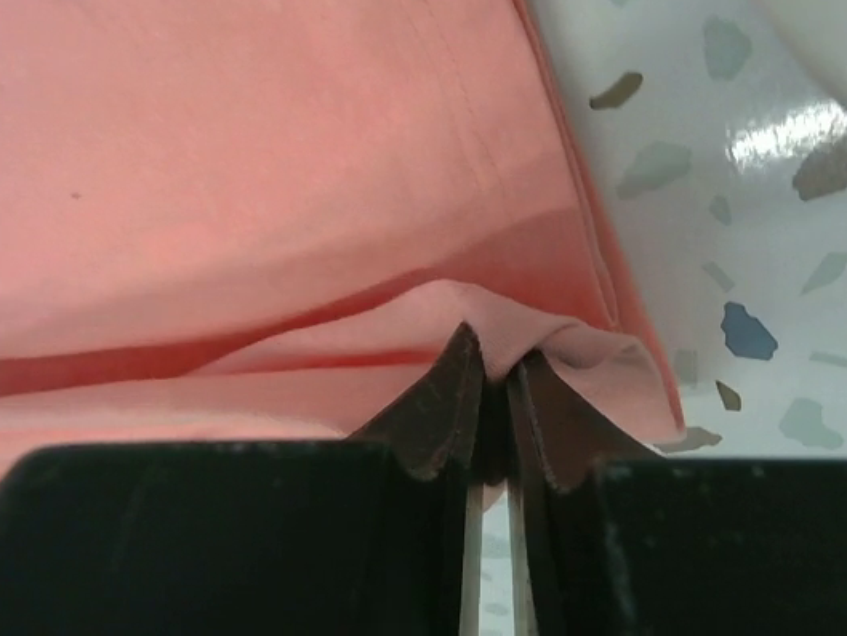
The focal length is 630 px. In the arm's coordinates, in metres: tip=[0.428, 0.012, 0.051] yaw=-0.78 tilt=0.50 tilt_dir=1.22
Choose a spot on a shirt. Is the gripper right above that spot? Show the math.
Shirt: pixel (247, 156)
Where the gripper would land: (518, 287)
Gap right in the picture ≈ -0.079 m
Gap up in the picture ≈ 0.032 m
Picture right, in the arm's axes = (cos(yaw), sin(yaw)) = (cos(-0.78), sin(-0.78)) = (0.711, -0.703)
Picture up, in the arm's axes = (-sin(yaw), cos(yaw)) = (0.703, 0.711)
Move = gap right * picture right + gap up * picture up = -0.079 * (0.711, -0.703) + 0.032 * (0.703, 0.711) = (-0.034, 0.078) m
Target = tip + move = (0.428, 0.012) + (-0.034, 0.078) = (0.394, 0.090) m
Distance to move = sqrt((-0.034)^2 + 0.078^2) = 0.085 m
Lined up (within 0.02 m)? 0.085 >= 0.02, so no
